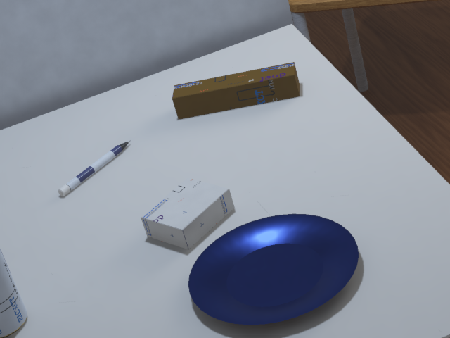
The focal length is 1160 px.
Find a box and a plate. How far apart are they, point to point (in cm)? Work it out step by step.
Box: pixel (188, 213), depth: about 151.3 cm
Plate: pixel (273, 269), depth: about 141.7 cm
Gap across the image: about 12.5 cm
Depth gap = 151.3 - 141.7 = 9.6 cm
Straight-line distance = sqrt(gap across the image^2 + depth gap^2) = sqrt(12.5^2 + 9.6^2) = 15.8 cm
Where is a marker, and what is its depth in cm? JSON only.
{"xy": [92, 169], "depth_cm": 171.5}
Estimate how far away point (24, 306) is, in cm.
146.1
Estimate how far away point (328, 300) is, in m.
1.32
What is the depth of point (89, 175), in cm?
171.3
